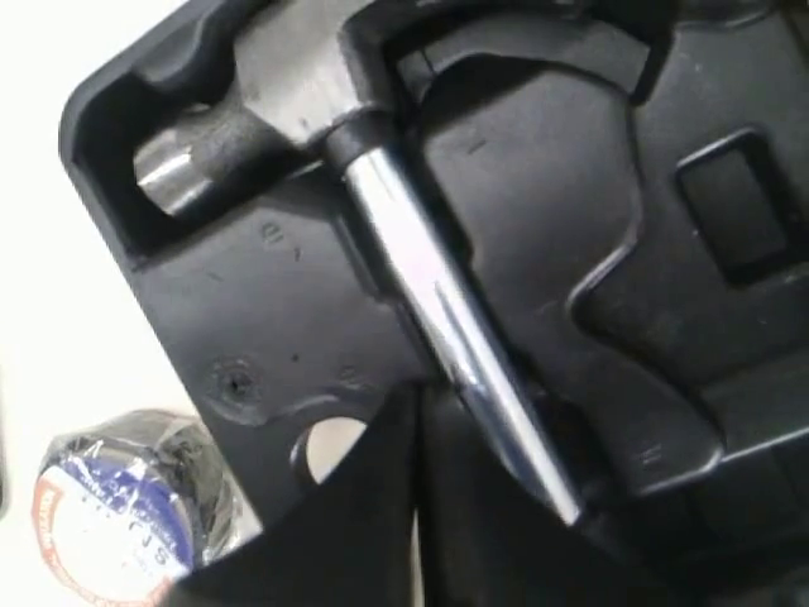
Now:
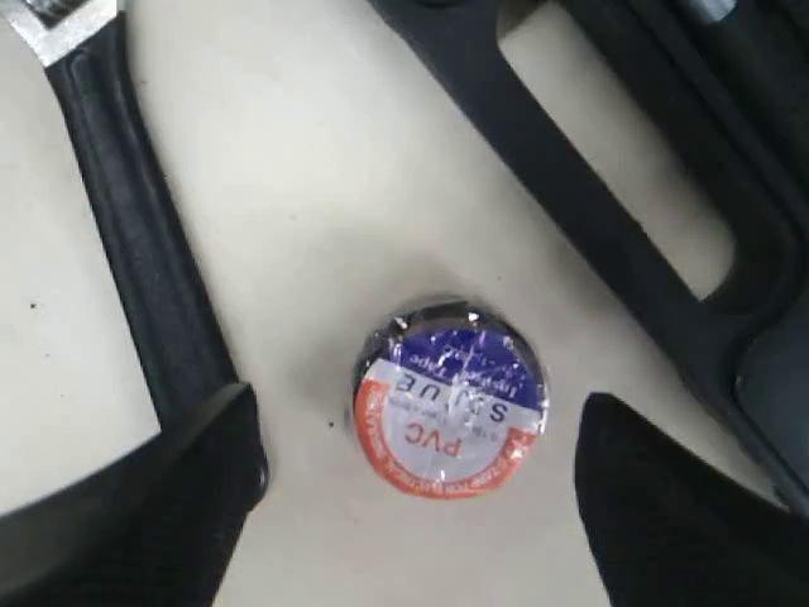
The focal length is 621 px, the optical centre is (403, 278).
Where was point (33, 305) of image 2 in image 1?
out of view
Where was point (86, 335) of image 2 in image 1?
out of view
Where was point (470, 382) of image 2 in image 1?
[140, 518]
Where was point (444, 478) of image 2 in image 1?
[97, 591]
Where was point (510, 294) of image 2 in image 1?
hidden
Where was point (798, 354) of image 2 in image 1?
out of view
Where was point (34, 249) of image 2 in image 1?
out of view
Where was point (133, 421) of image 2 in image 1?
out of view
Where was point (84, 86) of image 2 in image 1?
out of view
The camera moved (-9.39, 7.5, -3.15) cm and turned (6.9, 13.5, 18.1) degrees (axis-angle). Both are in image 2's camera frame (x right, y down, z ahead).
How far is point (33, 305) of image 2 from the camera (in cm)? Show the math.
Same point in image 1: out of view, so can't triangulate
Estimated depth ~ 17.8 cm
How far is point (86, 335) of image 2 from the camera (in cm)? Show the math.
Same point in image 1: out of view, so can't triangulate
Estimated depth ~ 17.9 cm
